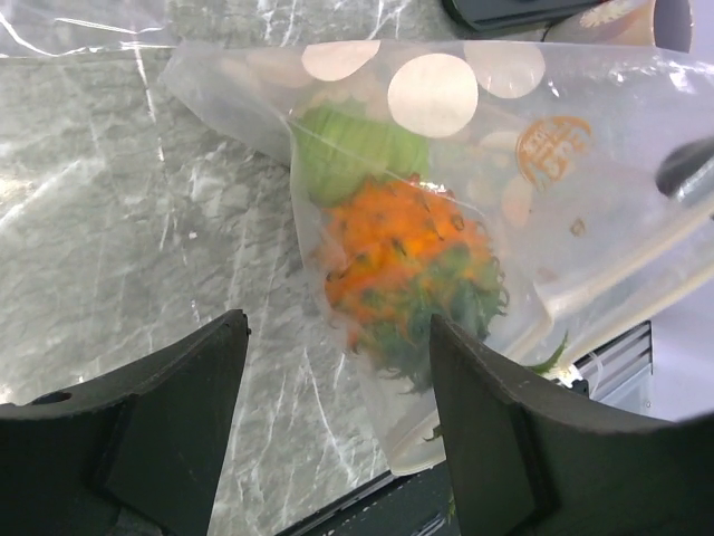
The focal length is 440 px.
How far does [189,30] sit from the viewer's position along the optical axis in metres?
0.289

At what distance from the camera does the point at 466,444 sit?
0.329 ft

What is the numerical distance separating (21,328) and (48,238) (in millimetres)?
55

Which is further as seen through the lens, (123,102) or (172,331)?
(172,331)

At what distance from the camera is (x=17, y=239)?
9.82 inches

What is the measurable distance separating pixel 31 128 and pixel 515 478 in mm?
300

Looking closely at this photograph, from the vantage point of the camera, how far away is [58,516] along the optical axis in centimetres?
6.1

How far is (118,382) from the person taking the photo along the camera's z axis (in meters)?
0.085

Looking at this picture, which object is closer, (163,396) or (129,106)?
(163,396)

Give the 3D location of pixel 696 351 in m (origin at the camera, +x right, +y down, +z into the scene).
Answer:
(0.507, 0.119, 0.641)

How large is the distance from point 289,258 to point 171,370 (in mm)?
254

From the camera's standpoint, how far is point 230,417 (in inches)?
5.03

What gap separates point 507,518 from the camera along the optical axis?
0.251ft

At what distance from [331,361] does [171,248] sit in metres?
0.160

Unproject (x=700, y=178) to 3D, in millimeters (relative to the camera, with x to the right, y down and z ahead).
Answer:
(99, -27, 124)

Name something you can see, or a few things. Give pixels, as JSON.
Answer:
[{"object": "zip-top bag", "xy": [580, 168]}]

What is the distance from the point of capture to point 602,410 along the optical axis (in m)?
0.071

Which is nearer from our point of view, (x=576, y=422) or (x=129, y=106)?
(x=576, y=422)
